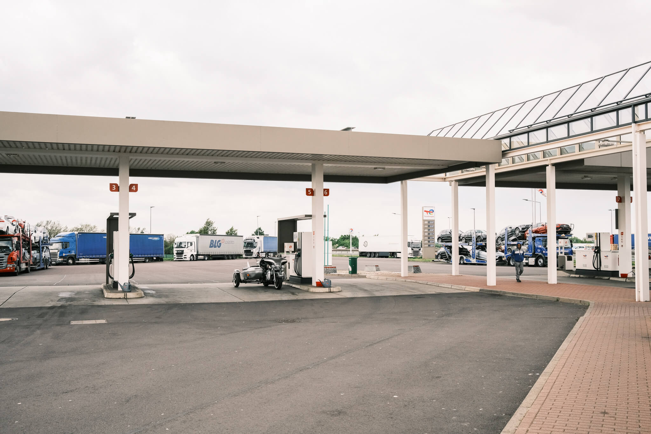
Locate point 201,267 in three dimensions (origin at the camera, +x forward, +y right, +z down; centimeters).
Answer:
(3984, -937, 385)

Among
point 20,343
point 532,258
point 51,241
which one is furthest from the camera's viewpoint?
point 51,241

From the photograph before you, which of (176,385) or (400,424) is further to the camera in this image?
(176,385)

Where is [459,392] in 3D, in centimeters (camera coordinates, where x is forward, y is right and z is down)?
(647, 164, 215)

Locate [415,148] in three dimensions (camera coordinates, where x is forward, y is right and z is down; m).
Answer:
(18.22, 3.13, -2.38)

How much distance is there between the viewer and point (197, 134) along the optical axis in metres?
15.9

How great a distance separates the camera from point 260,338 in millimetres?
10055

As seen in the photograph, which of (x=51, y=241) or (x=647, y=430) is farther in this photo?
(x=51, y=241)

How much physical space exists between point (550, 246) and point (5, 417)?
19553 mm

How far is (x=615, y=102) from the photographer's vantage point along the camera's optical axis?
1723cm

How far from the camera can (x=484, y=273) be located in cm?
3125

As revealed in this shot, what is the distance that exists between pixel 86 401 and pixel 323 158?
13184mm

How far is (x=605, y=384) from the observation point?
6426 mm

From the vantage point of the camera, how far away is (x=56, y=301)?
15.4m

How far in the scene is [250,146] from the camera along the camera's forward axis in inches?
643

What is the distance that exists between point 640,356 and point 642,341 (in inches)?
54.3

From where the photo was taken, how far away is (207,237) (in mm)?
60938

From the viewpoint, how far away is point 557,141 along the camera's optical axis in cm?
1911

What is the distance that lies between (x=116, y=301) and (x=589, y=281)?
65.0 feet

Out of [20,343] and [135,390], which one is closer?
[135,390]

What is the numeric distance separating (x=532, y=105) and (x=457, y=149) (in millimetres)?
5176

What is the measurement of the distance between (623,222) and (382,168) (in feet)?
39.8

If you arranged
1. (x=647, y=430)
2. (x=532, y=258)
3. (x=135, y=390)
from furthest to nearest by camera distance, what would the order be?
(x=532, y=258) > (x=135, y=390) > (x=647, y=430)
